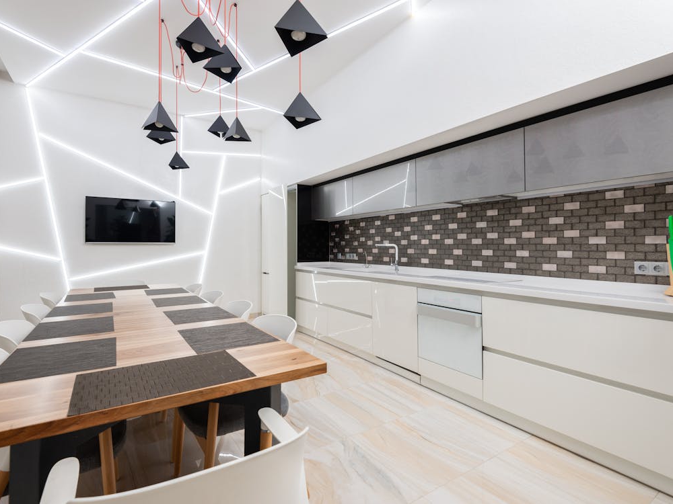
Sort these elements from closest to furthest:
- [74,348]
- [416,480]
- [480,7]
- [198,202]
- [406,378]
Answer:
[74,348] → [416,480] → [480,7] → [406,378] → [198,202]

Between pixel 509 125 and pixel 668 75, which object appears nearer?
pixel 668 75

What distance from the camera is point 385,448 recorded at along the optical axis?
6.67 feet

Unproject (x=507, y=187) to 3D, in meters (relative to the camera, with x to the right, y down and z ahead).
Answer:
(1.22, -0.46, 2.53)

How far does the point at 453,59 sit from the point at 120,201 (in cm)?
427

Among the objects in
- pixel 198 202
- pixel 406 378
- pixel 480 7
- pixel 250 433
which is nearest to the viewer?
pixel 250 433

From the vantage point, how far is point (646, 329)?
171 cm

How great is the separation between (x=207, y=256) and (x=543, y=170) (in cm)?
447

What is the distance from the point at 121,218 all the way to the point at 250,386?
444cm

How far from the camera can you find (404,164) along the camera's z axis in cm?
340

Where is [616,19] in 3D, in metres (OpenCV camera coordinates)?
(1.41, -1.18, 1.80)

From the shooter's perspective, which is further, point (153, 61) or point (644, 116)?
point (153, 61)

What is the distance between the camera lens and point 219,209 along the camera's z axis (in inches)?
213

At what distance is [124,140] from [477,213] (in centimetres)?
451

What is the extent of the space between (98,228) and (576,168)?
5065 mm

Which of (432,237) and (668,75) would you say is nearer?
(668,75)

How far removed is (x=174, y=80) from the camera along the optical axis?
3978 mm

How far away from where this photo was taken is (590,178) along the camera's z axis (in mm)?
2110

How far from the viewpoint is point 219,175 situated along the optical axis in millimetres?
5408

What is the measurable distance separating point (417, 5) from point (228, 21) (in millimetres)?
1553

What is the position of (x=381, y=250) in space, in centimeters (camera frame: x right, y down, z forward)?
(54, -1, 425)

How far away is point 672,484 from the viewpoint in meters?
1.66

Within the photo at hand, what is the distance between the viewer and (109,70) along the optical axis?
148 inches
